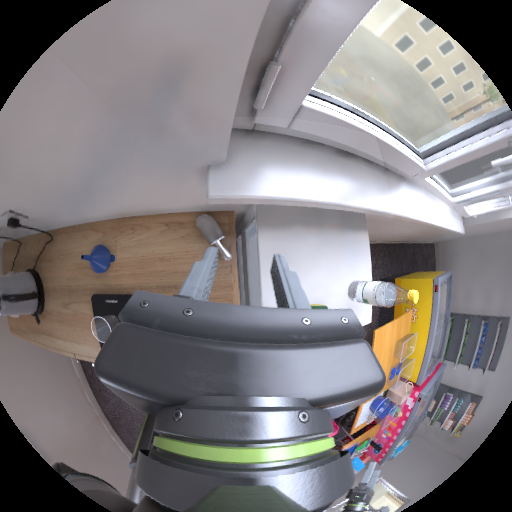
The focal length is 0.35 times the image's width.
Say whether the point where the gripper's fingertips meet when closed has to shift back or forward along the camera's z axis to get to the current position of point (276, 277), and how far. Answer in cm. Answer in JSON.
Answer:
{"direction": "back", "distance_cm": 2.3}

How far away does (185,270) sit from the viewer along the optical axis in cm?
44.4

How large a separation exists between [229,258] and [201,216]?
0.14 metres

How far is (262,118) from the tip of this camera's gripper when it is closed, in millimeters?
227

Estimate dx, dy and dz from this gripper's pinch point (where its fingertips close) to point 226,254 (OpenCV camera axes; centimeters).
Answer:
(-6.5, -0.8, 28.3)

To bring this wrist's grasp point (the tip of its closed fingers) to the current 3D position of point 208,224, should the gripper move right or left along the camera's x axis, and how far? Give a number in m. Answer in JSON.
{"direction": "left", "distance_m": 0.119}

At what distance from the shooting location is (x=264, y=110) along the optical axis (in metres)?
0.20

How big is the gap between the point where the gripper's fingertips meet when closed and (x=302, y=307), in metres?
0.08

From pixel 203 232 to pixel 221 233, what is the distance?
0.159ft

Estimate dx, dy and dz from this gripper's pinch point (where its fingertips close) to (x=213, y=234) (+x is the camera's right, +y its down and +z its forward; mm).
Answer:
(-105, -62, 303)

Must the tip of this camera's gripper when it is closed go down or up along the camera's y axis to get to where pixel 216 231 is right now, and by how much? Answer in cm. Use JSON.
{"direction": "up", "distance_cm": 7.0}

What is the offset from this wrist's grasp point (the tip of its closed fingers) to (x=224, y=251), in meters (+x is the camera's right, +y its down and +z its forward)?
(-0.070, -0.015, 0.283)

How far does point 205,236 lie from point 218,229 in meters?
0.04

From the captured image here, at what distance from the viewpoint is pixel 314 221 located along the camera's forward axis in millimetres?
458

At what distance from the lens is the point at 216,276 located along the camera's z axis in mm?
463

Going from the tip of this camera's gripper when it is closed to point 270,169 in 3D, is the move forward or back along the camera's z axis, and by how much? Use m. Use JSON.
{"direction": "forward", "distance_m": 0.110}

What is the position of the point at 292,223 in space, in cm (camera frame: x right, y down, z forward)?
(9.3, -8.3, 44.1)

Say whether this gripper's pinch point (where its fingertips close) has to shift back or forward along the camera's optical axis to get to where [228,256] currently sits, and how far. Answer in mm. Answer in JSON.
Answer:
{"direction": "forward", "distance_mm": 283}

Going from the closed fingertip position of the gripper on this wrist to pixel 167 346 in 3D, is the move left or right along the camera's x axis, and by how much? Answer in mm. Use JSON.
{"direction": "left", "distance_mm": 20}

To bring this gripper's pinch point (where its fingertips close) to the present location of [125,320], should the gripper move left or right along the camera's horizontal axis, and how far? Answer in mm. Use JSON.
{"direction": "left", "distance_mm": 43}
